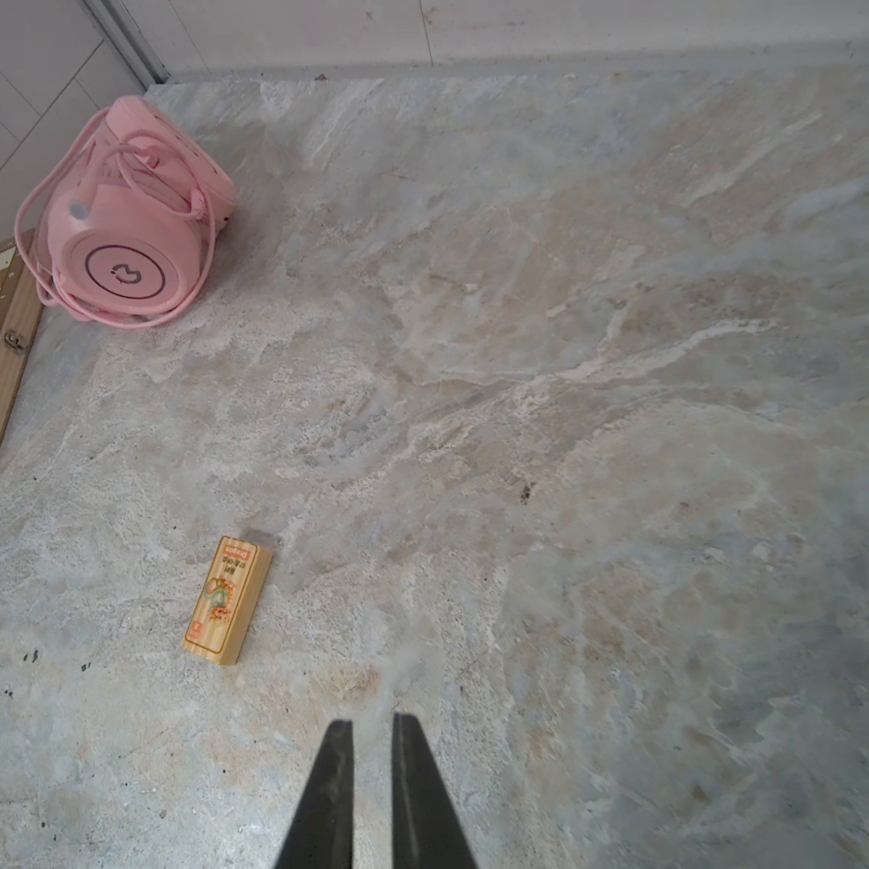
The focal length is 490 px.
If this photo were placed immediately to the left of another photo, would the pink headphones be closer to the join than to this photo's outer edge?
no
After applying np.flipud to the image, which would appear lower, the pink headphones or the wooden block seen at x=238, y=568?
the pink headphones
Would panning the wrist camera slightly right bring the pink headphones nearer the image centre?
no
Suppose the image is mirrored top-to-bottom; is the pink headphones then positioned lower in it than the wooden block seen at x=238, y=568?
yes
